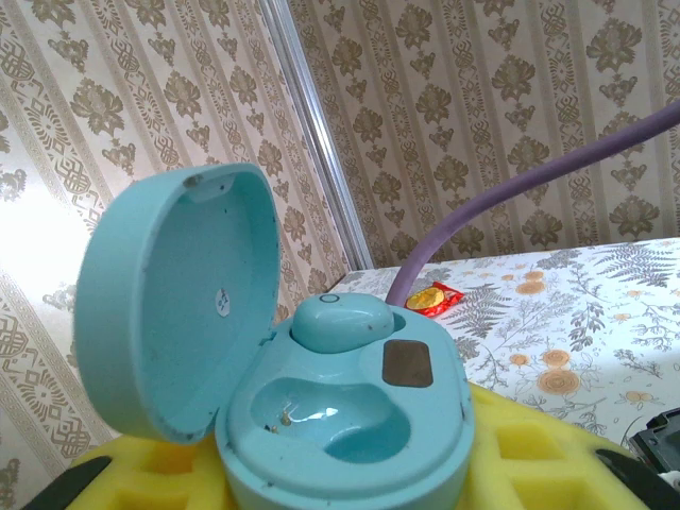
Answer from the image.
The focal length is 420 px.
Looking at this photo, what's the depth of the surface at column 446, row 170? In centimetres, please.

80.0

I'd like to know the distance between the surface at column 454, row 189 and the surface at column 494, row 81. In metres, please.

0.204

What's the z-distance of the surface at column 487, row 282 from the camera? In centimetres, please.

67.8

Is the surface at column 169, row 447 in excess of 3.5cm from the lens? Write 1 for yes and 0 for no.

1

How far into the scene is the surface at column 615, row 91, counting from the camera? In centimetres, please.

62.3

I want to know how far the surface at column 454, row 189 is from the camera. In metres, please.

0.807

